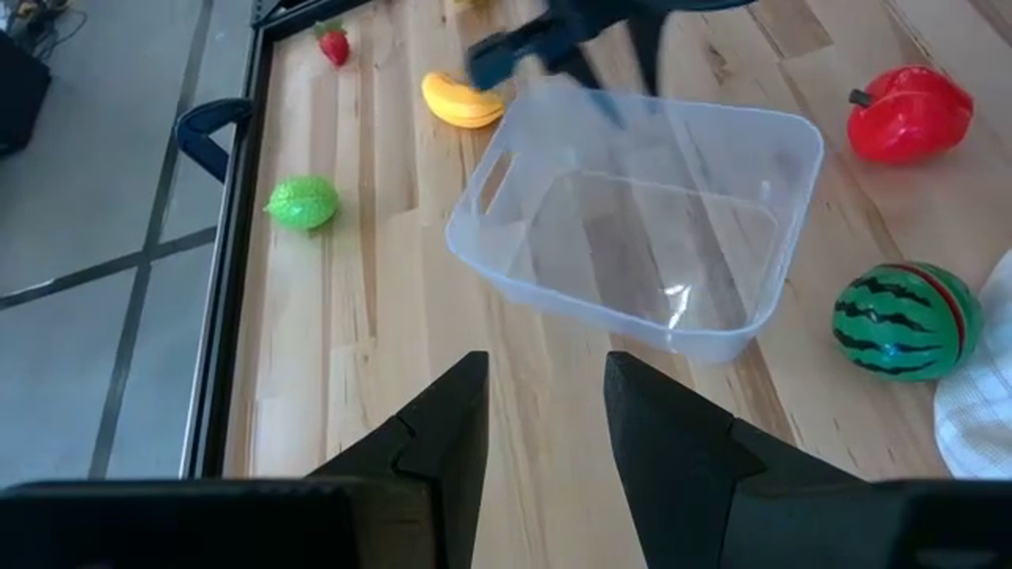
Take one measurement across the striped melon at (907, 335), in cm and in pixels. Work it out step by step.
Actual size ≈ 6.0 cm
Edges: (907, 263), (907, 381)
Size in the image = 381 - 263 = 118 px
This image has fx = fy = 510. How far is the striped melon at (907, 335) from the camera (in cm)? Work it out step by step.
Distance = focal length * actual size / size in the image = 510 * 6.0 / 118 = 25.9 cm
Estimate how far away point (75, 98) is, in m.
2.801
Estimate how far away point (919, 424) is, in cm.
26.7
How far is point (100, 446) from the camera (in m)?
1.661
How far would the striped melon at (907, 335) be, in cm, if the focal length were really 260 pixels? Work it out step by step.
Distance = focal length * actual size / size in the image = 260 * 6.0 / 118 = 13.2 cm
